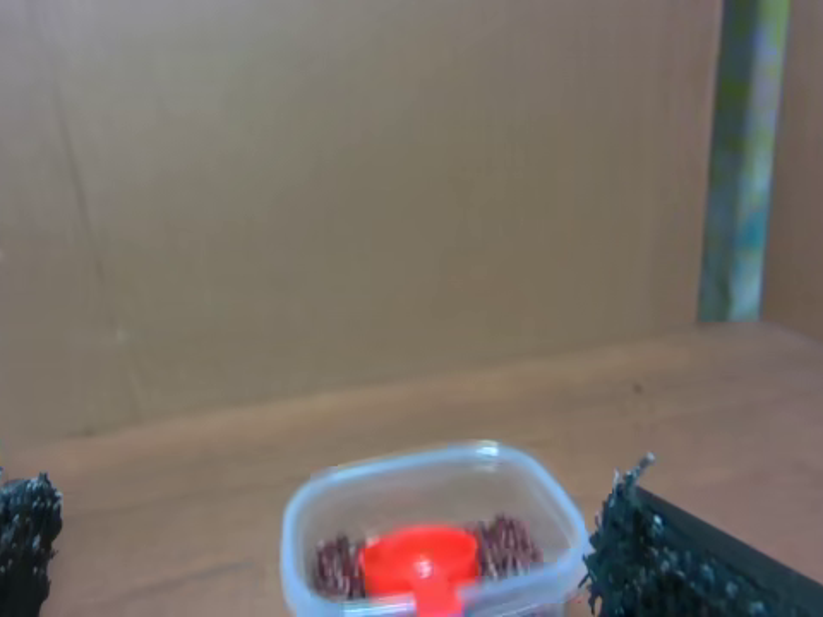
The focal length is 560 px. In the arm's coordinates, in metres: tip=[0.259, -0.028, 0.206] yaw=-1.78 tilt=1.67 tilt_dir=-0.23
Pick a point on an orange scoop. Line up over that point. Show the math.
Orange scoop: pixel (419, 563)
Going straight down, the gripper lands: below the picture
Offset right in the picture ~ 0.022 m
Offset up in the picture ~ 0.177 m
Picture right, in the arm's axes = (cos(yaw), sin(yaw)) = (cos(-1.78), sin(-1.78)) = (-0.208, -0.978)
Picture up, in the arm's axes = (-sin(yaw), cos(yaw)) = (0.978, -0.208)
Move = offset right * picture right + offset up * picture up = 0.022 * (-0.208, -0.978) + 0.177 * (0.978, -0.208) = (0.169, -0.058) m
New position = tip + move = (0.259, -0.028) + (0.169, -0.058) = (0.428, -0.086) m
Length of the move = sqrt(0.169**2 + (-0.058)**2) = 0.179 m
Lined up before moving (within 0.02 m)? 0.179 >= 0.02, so no
